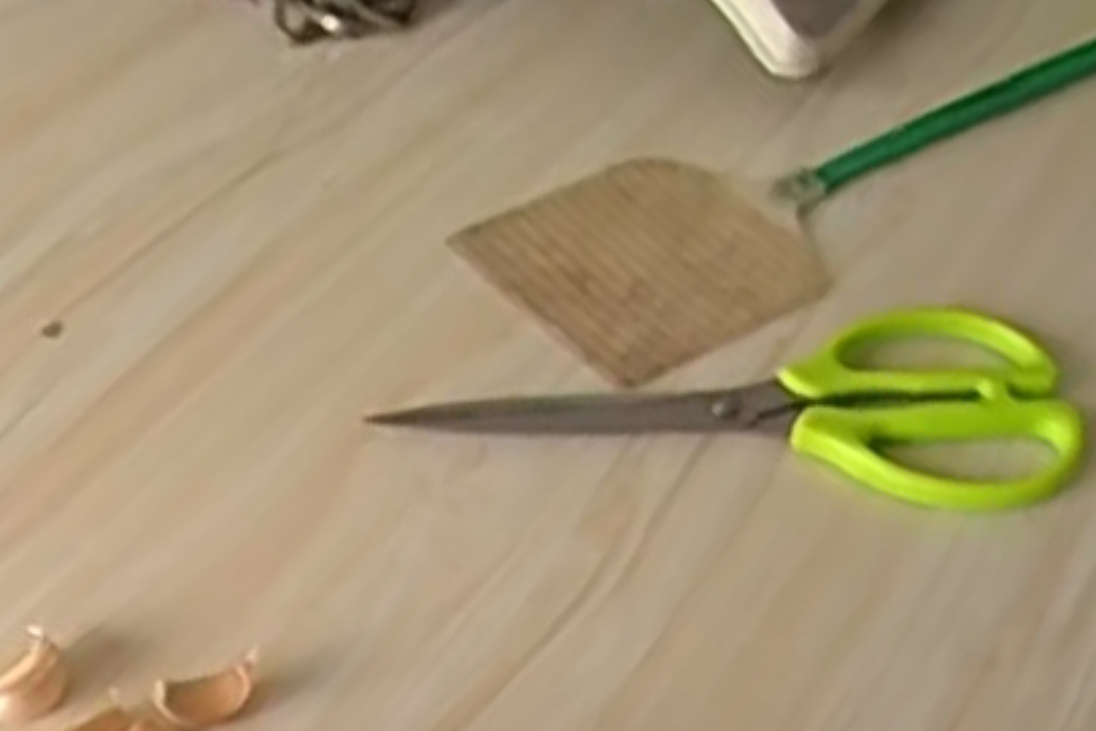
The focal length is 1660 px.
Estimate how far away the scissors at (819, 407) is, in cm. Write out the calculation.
Opposite edges: (391, 411), (1033, 502)
Physical span across the line of sight ≈ 23.0 cm
Apparent span = √((1033 - 391)² + (502 - 411)²) = 648 px
Distance from the camera = focal length × physical span / apparent span = 1660 × 23.0 / 648 = 58.9 cm
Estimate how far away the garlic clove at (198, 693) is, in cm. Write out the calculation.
Opposite edges: (154, 707), (258, 677)
Physical span across the line of sight ≈ 3.2 cm
Apparent span = √((258 - 154)² + (707 - 677)²) = 108 px
Distance from the camera = focal length × physical span / apparent span = 1660 × 3.2 / 108 = 49.2 cm
